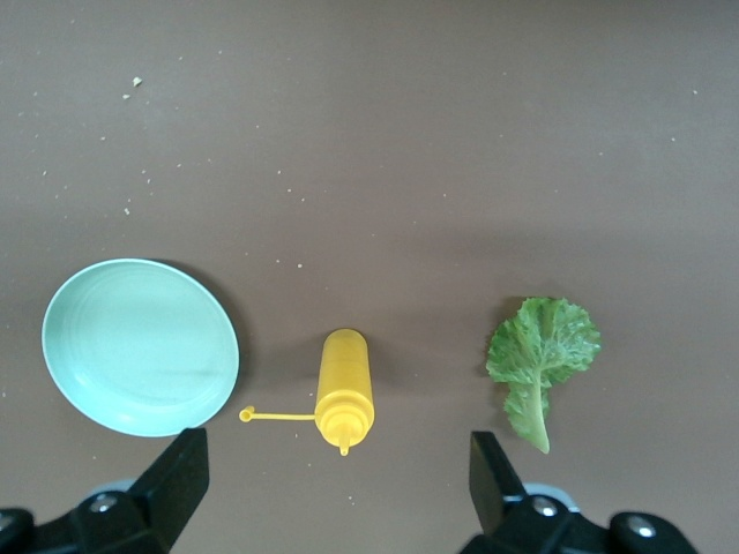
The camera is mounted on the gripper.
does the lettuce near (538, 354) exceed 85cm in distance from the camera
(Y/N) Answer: N.
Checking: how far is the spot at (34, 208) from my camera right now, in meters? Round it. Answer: Around 0.44m.
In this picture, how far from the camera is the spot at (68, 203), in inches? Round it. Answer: Around 17in.
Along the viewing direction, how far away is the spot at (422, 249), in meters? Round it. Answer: Around 0.46m.
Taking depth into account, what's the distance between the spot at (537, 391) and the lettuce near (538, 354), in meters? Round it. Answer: Around 0.04m.
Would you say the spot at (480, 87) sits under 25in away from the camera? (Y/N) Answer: Y.
